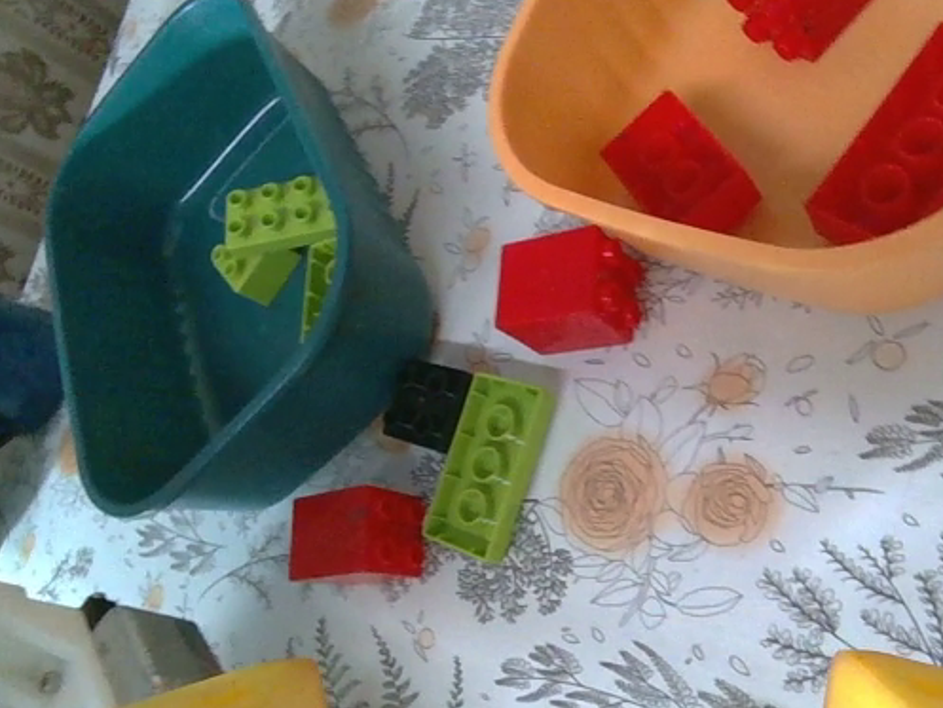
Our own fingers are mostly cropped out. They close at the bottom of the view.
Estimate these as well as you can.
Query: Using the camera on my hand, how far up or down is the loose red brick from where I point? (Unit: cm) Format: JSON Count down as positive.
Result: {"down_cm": -0.4}
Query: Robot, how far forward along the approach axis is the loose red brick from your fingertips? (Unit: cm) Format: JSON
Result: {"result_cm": 16.8}
